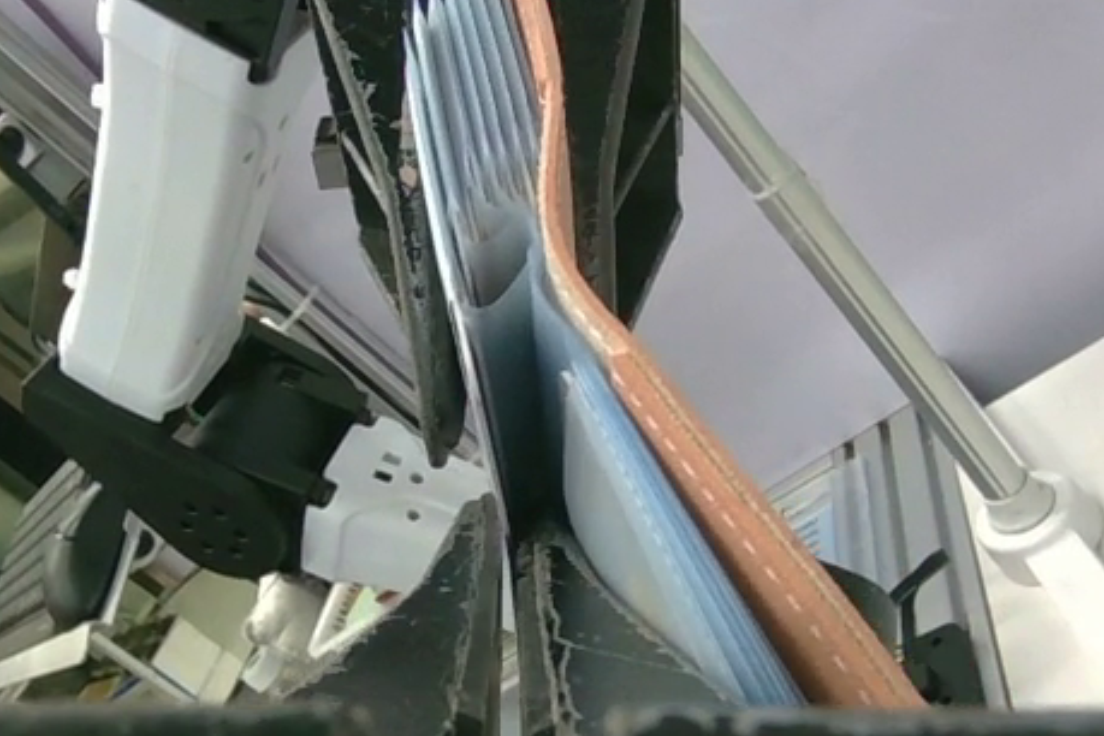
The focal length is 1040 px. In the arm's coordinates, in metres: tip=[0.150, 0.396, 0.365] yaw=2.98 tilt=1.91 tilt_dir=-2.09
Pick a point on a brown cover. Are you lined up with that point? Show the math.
Brown cover: pixel (843, 662)
Spot straight below the gripper: below the picture
Offset right in the picture ≈ 0.036 m
Offset up in the picture ≈ -0.065 m, ignoring height (the point only appears above the landing spot because of the viewpoint)
Picture right, in the arm's axes = (cos(yaw), sin(yaw)) = (cos(2.98), sin(2.98)) = (-0.987, 0.161)
Picture up, in the arm's axes = (-sin(yaw), cos(yaw)) = (-0.161, -0.987)
Move = offset right · picture right + offset up · picture up = 0.036 · (-0.987, 0.161) + (-0.065) · (-0.161, -0.987) = (-0.025, 0.070) m
Target = tip + move = (0.150, 0.396) + (-0.025, 0.070) = (0.125, 0.466) m
Length of the move = √((-0.025)² + 0.070²) = 0.074 m
Lined up (within 0.02 m)? 0.074 ≥ 0.02, so no
